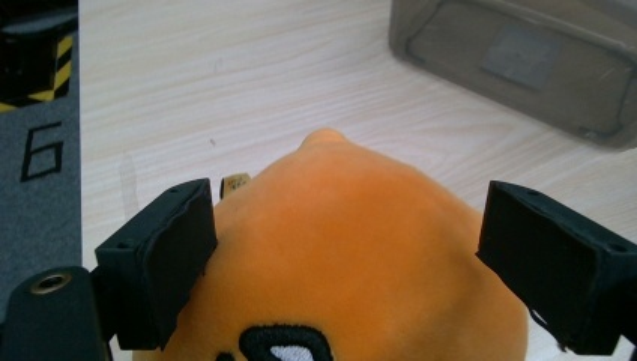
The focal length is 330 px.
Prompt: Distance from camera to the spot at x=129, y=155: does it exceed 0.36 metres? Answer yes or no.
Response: no

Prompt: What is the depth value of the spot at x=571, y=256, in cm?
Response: 6.5 centimetres

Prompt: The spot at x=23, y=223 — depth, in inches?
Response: 34.8 inches

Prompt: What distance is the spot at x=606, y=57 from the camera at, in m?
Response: 0.277 metres

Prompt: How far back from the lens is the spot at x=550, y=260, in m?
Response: 0.070 metres

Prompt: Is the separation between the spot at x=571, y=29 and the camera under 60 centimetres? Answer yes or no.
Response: yes

